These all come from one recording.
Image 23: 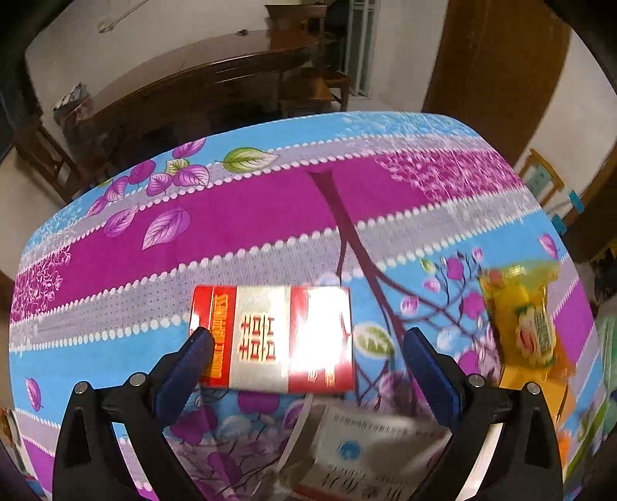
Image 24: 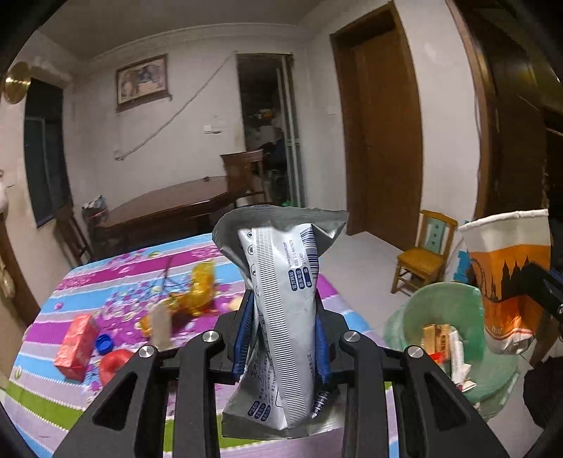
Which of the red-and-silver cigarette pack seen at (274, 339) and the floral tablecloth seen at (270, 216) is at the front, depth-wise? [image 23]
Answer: red-and-silver cigarette pack
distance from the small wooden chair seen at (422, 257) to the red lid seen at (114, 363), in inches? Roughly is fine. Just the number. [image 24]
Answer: 55
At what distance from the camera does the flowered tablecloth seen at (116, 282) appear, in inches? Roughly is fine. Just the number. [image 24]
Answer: 16
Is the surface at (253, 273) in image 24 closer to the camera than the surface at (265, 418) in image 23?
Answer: yes
